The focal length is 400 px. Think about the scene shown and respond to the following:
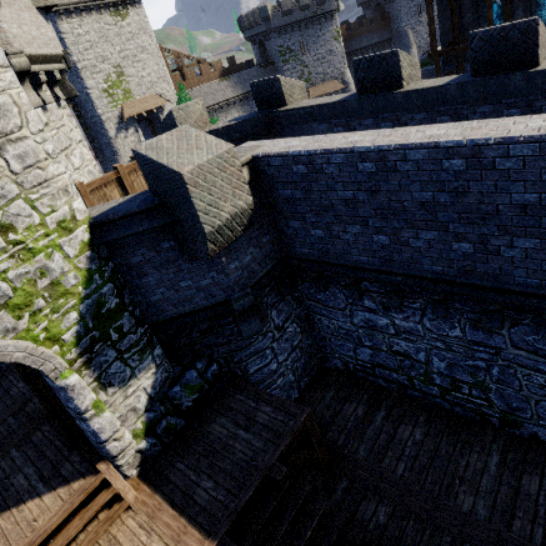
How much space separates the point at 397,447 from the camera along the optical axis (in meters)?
9.77

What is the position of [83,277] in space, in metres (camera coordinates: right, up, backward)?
(-3.49, -0.03, -7.58)

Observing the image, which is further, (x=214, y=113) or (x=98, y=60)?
(x=214, y=113)

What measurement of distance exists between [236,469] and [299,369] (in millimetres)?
3962

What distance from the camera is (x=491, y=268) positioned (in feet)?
21.4

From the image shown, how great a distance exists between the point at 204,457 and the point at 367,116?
30.0 ft

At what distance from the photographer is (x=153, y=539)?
768cm

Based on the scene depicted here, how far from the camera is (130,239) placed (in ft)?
26.0

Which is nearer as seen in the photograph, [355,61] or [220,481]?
[220,481]

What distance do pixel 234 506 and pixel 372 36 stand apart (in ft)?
210

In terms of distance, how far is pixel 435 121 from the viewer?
9.47 meters

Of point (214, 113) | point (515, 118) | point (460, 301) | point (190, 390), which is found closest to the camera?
point (515, 118)

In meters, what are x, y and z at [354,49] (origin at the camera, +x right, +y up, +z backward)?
(12.13, 33.41, -55.34)

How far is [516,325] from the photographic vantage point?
295 inches

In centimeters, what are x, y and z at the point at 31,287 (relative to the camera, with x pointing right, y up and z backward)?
(-405, -20, -698)

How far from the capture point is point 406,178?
6504mm

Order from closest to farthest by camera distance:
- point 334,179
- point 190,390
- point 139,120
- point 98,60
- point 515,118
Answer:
point 515,118 → point 334,179 → point 190,390 → point 98,60 → point 139,120

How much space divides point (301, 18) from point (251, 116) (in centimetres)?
4549

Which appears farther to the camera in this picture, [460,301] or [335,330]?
[335,330]

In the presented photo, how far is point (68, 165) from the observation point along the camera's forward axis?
38.5 feet

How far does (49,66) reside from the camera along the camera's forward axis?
1128 cm

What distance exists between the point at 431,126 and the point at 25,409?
12.5 metres

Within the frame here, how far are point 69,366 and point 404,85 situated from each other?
9826mm
